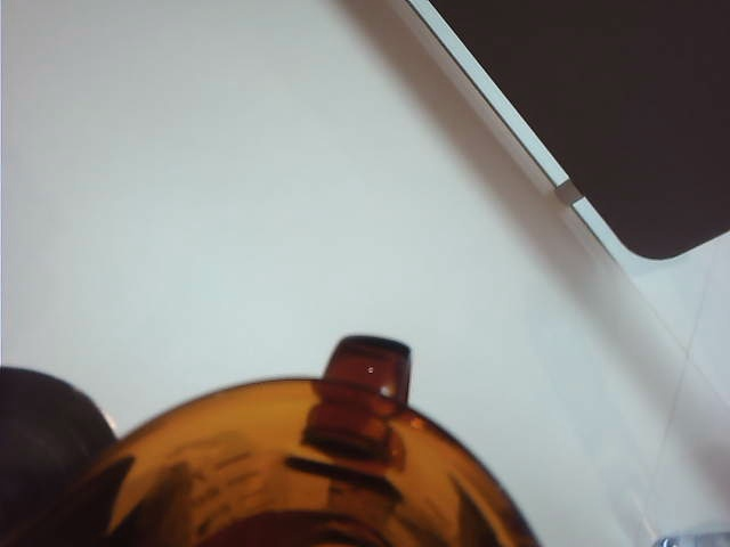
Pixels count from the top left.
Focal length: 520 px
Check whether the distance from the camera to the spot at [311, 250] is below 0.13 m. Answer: No.
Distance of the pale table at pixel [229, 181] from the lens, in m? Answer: 0.301 m.
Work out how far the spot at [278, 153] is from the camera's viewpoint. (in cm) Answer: 33.2 cm.
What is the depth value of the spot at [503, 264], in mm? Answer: 415 mm.
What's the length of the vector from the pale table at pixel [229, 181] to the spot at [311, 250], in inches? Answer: 2.4 in.
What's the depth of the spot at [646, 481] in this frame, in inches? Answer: 15.6 in.
